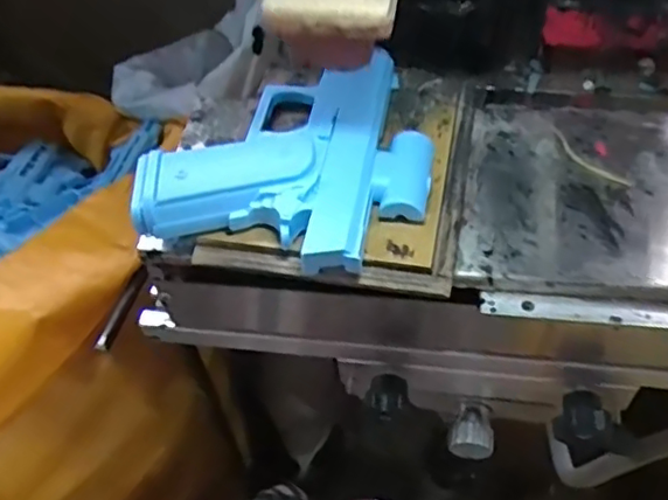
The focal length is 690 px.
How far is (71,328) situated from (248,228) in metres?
0.243

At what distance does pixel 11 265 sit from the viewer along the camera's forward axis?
1.575 ft

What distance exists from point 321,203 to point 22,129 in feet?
1.910

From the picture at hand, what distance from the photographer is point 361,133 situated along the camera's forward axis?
1.027 ft

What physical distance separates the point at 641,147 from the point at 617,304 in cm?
8.9

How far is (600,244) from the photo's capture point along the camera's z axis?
30.3cm

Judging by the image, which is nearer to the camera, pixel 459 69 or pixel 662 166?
pixel 662 166

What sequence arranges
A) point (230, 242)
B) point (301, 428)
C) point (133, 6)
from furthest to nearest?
1. point (133, 6)
2. point (301, 428)
3. point (230, 242)

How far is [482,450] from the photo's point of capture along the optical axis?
387mm

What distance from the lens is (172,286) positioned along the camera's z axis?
2.045 ft

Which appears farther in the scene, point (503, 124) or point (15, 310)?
point (15, 310)

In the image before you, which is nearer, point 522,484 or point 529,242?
point 529,242

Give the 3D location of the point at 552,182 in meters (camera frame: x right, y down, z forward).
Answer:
(0.104, -0.032, 0.327)

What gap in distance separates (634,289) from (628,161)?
0.073 metres

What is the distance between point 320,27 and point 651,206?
0.172 meters

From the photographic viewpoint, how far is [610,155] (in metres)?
0.334

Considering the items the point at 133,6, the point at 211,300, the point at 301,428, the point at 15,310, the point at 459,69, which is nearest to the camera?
the point at 459,69

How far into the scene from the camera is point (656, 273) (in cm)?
29.2

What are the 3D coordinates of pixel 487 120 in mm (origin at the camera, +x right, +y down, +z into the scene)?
(80, -67, 356)

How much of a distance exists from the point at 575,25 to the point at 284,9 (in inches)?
6.93

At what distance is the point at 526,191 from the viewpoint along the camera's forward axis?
32.5 cm

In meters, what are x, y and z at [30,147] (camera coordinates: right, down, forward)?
(-0.328, -0.110, 0.742)

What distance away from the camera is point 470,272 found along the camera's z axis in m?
0.301
